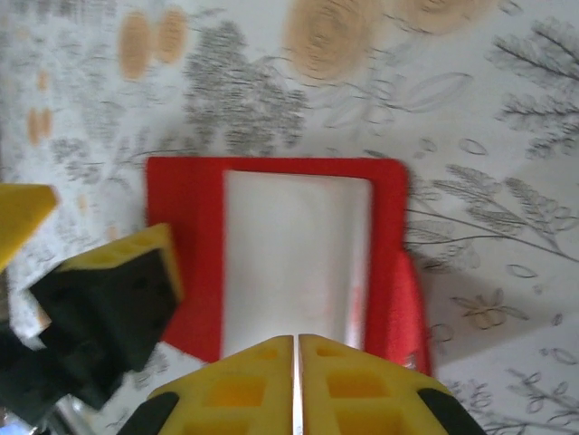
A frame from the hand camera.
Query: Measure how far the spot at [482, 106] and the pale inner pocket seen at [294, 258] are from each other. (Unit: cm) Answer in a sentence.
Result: The distance of the spot at [482, 106] from the pale inner pocket seen at [294, 258] is about 8.4cm.
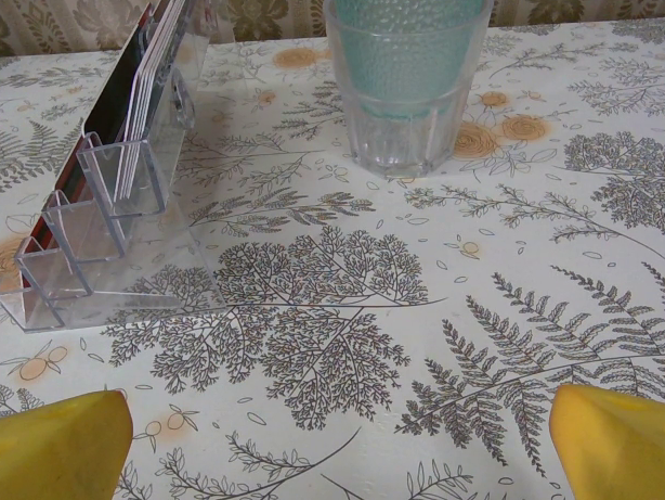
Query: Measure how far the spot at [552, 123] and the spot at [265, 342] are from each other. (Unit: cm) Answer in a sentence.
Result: The distance of the spot at [552, 123] from the spot at [265, 342] is about 23.8cm.
